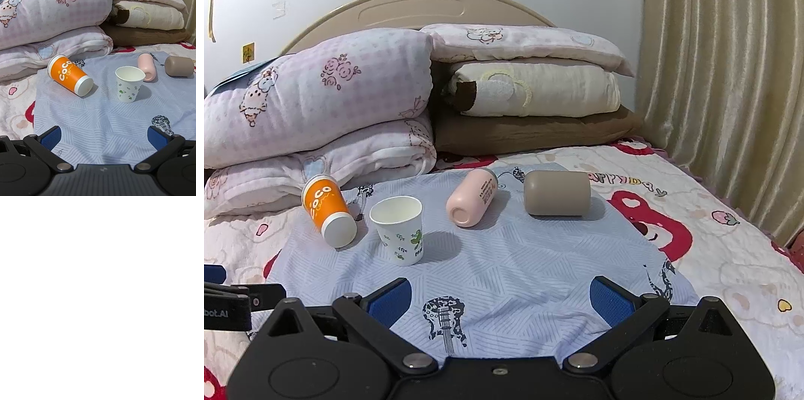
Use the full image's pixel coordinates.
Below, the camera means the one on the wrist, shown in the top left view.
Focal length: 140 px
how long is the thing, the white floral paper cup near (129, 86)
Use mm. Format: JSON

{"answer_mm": 99}

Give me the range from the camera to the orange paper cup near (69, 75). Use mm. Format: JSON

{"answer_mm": 357}

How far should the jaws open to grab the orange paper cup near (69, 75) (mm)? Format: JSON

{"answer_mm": 71}

